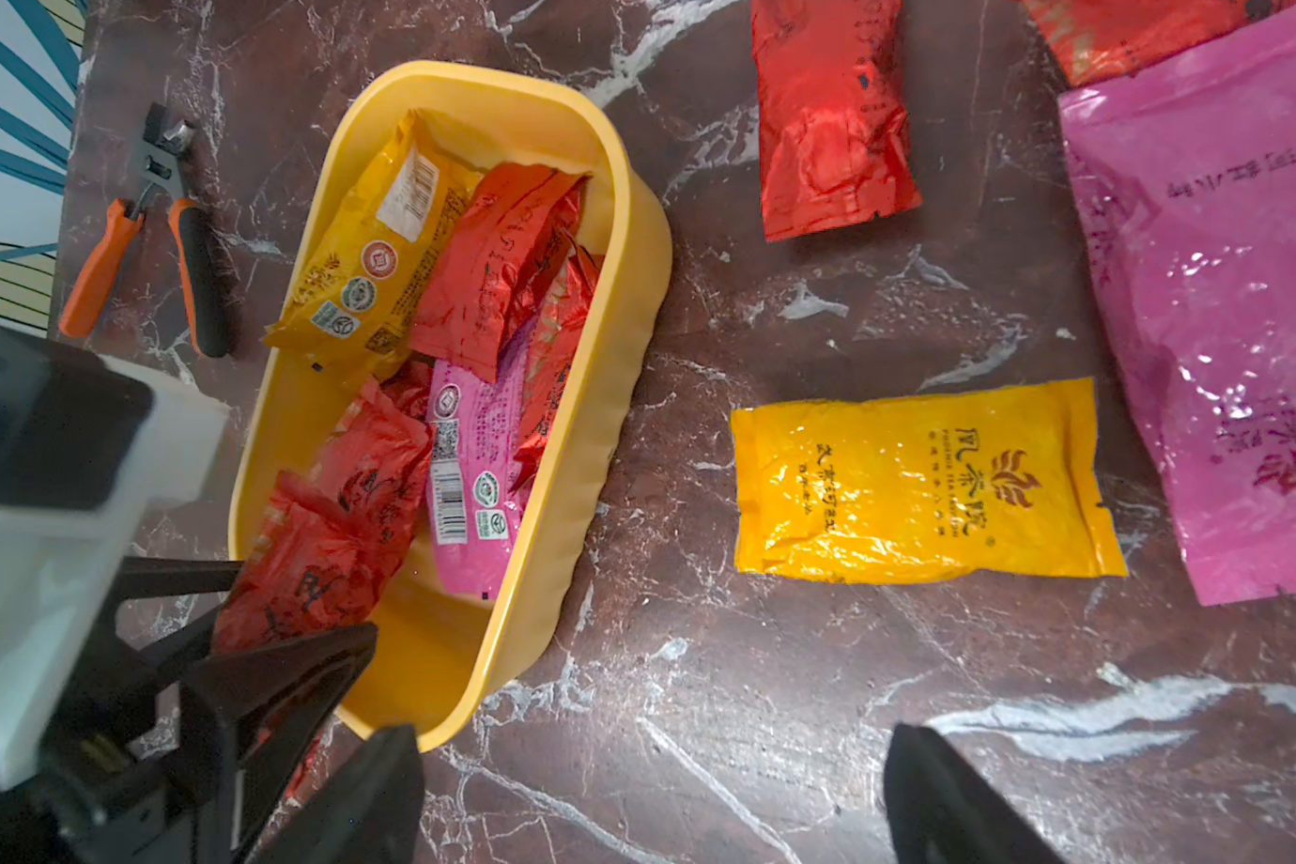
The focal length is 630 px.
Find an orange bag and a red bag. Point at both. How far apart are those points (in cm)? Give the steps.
Orange bag: pixel (919, 482), depth: about 19.5 cm
Red bag: pixel (832, 101), depth: about 21.8 cm
Difference across the image: about 12.1 cm
Depth difference = 21.8 - 19.5 = 2.3 cm
Straight-line distance = sqrt(difference across the image^2 + depth difference^2) = sqrt(12.1^2 + 2.3^2) = 12.3 cm
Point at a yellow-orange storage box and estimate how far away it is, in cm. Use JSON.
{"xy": [611, 388], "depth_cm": 24.6}
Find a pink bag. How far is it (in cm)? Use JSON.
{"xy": [1257, 310], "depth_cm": 16.0}
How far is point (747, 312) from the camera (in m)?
0.260
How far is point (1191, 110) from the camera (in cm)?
17.0
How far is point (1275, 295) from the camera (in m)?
0.158
